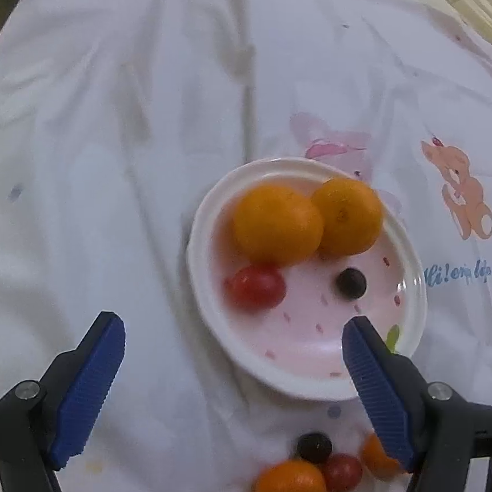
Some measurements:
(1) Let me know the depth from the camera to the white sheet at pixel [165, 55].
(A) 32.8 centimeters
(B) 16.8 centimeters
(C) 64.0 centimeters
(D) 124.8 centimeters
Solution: (A)
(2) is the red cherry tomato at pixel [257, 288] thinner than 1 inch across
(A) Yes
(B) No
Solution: (B)
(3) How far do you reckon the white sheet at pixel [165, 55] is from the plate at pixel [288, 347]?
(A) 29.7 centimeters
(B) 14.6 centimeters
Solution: (A)
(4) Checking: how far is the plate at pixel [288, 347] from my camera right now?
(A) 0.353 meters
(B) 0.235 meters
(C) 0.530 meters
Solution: (B)
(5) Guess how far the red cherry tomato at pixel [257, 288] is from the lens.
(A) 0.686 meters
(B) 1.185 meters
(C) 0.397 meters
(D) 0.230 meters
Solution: (D)
